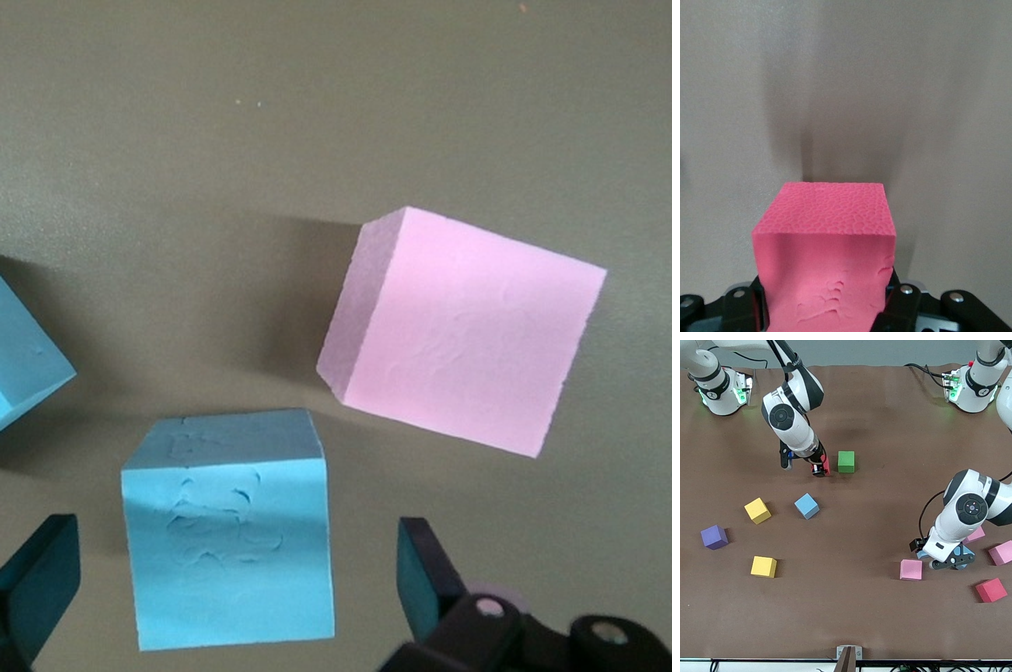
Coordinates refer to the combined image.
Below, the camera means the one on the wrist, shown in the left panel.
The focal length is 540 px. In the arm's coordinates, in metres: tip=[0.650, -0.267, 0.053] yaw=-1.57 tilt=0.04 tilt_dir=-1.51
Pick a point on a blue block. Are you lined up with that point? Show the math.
Blue block: pixel (229, 525)
Where the gripper would land: (238, 547)
Offset right in the picture ~ -0.002 m
Offset up in the picture ~ 0.008 m
Picture right, in the arm's axes = (cos(yaw), sin(yaw)) = (cos(-1.57), sin(-1.57)) = (0.001, -1.000)
Picture up, in the arm's axes = (-sin(yaw), cos(yaw)) = (1.000, 0.001)
Move = offset right * picture right + offset up * picture up = -0.002 * (0.001, -1.000) + 0.008 * (1.000, 0.001) = (0.008, 0.002) m
Target = tip + move = (0.650, -0.267) + (0.008, 0.002) = (0.658, -0.265) m
Distance to move = sqrt(0.008**2 + 0.002**2) = 0.008 m
Lined up (within 0.02 m)? 0.008 < 0.02, so yes
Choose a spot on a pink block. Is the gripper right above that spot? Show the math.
Pink block: pixel (463, 329)
Where the gripper would land: (238, 547)
Offset right in the picture ~ 0.067 m
Offset up in the picture ~ 0.065 m
Picture right, in the arm's axes = (cos(yaw), sin(yaw)) = (cos(-1.57), sin(-1.57)) = (0.001, -1.000)
Picture up, in the arm's axes = (-sin(yaw), cos(yaw)) = (1.000, 0.001)
Move = offset right * picture right + offset up * picture up = 0.067 * (0.001, -1.000) + 0.065 * (1.000, 0.001) = (0.065, -0.067) m
Target = tip + move = (0.650, -0.267) + (0.065, -0.067) = (0.715, -0.334) m
Distance to move = sqrt(0.065**2 + (-0.067)**2) = 0.093 m
Lined up (within 0.02 m)? 0.093 >= 0.02, so no
